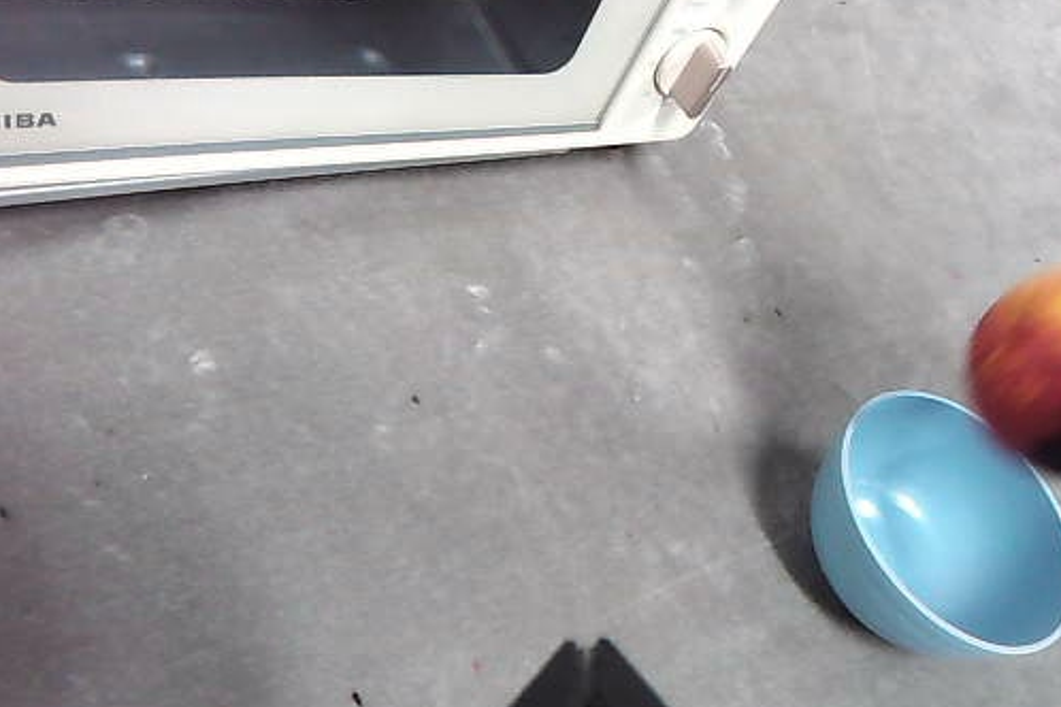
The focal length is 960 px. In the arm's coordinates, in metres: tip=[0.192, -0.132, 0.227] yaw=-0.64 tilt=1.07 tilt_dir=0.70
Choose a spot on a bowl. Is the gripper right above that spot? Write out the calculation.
Bowl: pixel (940, 533)
Where the gripper would land: below the picture
Offset right in the picture ≈ 0.262 m
Offset up in the picture ≈ 0.196 m
Picture right, in the arm's axes = (cos(yaw), sin(yaw)) = (cos(-0.64), sin(-0.64)) = (0.802, -0.597)
Picture up, in the arm's axes = (-sin(yaw), cos(yaw)) = (0.597, 0.802)
Move = offset right * picture right + offset up * picture up = 0.262 * (0.802, -0.597) + 0.196 * (0.597, 0.802) = (0.327, 0.001) m
Goal = tip + move = (0.192, -0.132) + (0.327, 0.001) = (0.519, -0.131) m
Length of the move = sqrt(0.327^2 + 0.001^2) = 0.327 m
Lined up (within 0.02 m)? 0.327 >= 0.02, so no
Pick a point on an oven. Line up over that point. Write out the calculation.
Oven: pixel (77, 58)
Where the gripper would land: below the picture
Offset right in the picture ≈ -0.130 m
Offset up in the picture ≈ 0.231 m
Picture right, in the arm's axes = (cos(yaw), sin(yaw)) = (cos(-0.64), sin(-0.64)) = (0.802, -0.597)
Picture up, in the arm's axes = (-sin(yaw), cos(yaw)) = (0.597, 0.802)
Move = offset right * picture right + offset up * picture up = -0.130 * (0.802, -0.597) + 0.231 * (0.597, 0.802) = (0.034, 0.263) m
Goal = tip + move = (0.192, -0.132) + (0.034, 0.263) = (0.226, 0.131) m
Length of the move = sqrt(0.034^2 + 0.263^2) = 0.265 m
Lined up already (within 0.02 m)? 0.265 >= 0.02, so no
